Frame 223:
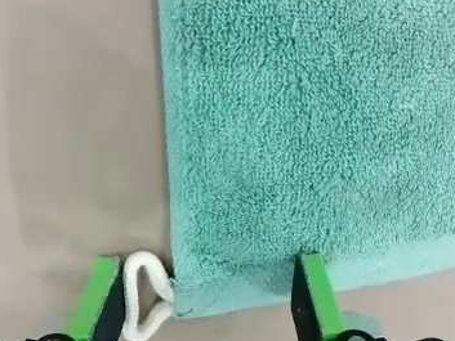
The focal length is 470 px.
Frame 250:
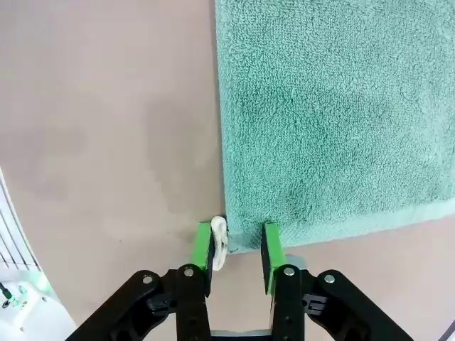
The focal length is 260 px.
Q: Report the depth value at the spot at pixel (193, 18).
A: about 11 cm
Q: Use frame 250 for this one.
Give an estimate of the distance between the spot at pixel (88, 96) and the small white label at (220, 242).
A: about 11 cm
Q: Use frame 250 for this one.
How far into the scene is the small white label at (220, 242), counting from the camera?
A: about 15 cm
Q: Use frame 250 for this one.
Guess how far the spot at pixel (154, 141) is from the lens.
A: about 13 cm
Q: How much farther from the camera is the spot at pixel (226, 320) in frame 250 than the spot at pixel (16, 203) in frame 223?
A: 6 cm
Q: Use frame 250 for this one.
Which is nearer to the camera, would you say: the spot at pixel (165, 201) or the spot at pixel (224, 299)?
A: the spot at pixel (165, 201)
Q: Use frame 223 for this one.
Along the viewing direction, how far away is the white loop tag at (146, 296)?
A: about 15 cm
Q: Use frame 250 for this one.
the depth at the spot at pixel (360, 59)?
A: about 12 cm
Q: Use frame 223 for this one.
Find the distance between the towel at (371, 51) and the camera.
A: about 13 cm
